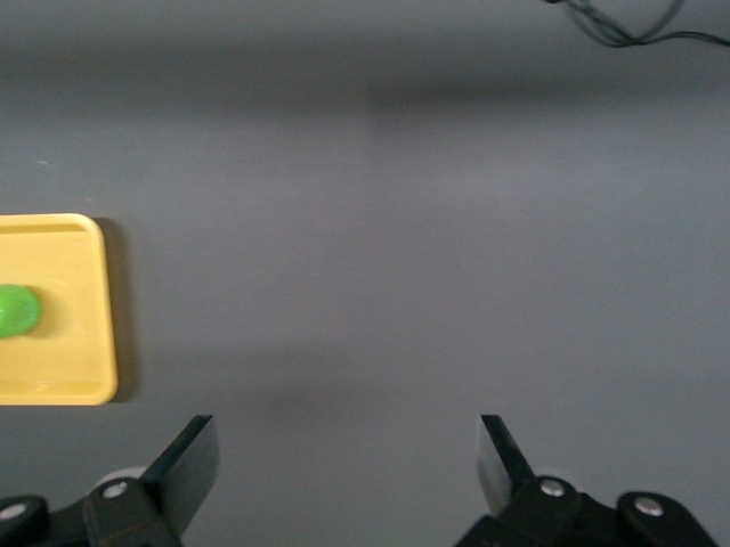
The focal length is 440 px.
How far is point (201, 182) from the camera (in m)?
0.592
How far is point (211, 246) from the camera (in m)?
0.600
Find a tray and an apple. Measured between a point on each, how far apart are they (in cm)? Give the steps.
Tray: pixel (69, 365), depth ~ 63.3 cm
Apple: pixel (17, 310), depth ~ 58.5 cm
Gap in the image plane ~ 9.1 cm
Depth gap = 63.3 - 58.5 = 4.8 cm
Straight-line distance = sqrt(gap in the image plane**2 + depth gap**2) = sqrt(9.1**2 + 4.8**2) = 10.3 cm
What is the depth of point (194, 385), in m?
0.623
